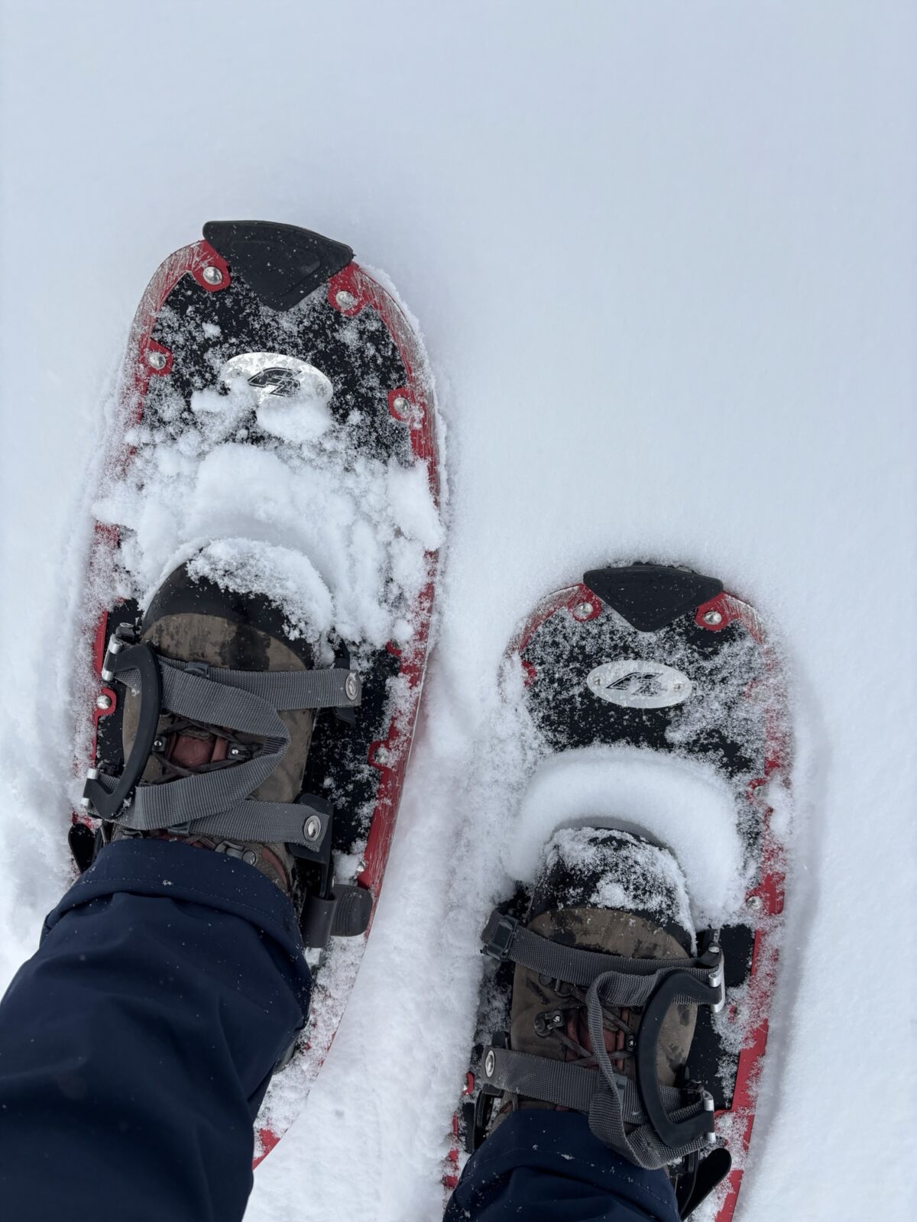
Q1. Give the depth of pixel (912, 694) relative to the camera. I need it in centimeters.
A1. It's about 69.8 centimeters away.

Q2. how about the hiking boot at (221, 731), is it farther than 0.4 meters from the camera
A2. yes

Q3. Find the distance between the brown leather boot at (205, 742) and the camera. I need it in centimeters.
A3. Roughly 65.1 centimeters.

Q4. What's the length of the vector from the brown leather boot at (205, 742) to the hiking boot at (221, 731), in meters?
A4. Around 0.012 meters.

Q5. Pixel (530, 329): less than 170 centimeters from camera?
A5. yes

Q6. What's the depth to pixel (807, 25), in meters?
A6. The depth is 0.695 meters.

